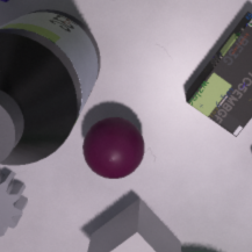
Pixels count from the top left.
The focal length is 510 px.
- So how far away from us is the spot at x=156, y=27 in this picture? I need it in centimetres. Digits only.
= 32
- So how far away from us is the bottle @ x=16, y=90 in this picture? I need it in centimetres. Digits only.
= 22
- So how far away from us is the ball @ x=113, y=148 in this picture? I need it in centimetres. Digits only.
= 31
